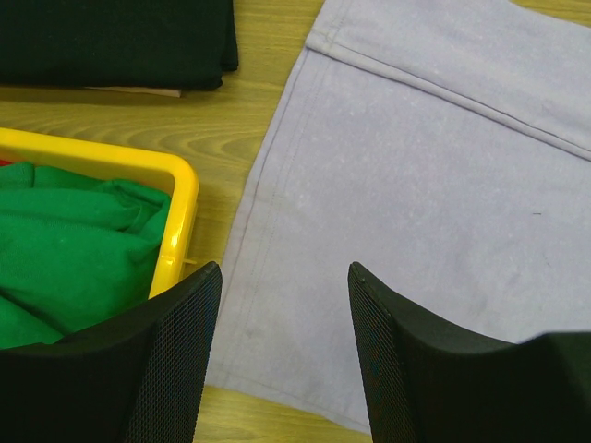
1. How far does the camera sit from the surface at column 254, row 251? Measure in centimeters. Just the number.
27.4
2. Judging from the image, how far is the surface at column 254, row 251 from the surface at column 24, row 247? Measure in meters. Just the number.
0.141
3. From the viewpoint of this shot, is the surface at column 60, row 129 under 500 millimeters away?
Yes
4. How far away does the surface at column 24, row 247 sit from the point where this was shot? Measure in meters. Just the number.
0.200
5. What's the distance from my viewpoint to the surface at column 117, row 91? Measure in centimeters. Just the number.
29.7
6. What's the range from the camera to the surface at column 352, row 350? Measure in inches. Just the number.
10.3
